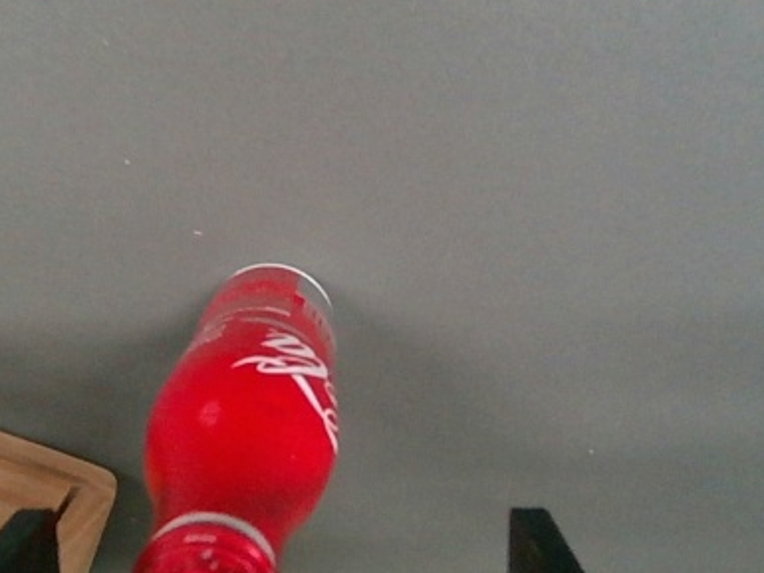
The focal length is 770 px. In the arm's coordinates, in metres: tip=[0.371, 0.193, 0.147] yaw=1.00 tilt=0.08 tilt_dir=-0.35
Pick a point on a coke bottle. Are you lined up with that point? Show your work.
Coke bottle: at (241, 464)
Where the gripper would land: (281, 441)
Offset right in the image: about -0.010 m
Offset up in the image: about -0.003 m
Image right, in the arm's axes = (cos(yaw), sin(yaw)) = (cos(1.00), sin(1.00)) = (0.540, 0.841)
Image up, in the arm's axes = (-sin(yaw), cos(yaw)) = (-0.841, 0.540)
Move = offset right * image right + offset up * image up = -0.010 * (0.540, 0.841) + (-0.003) * (-0.841, 0.540) = (-0.003, -0.010) m
Target = tip + move = (0.371, 0.193) + (-0.003, -0.010) = (0.368, 0.183) m
Length of the move = sqrt((-0.003)^2 + (-0.010)^2) = 0.010 m
Lined up (within 0.02 m)? 0.010 < 0.02, so yes
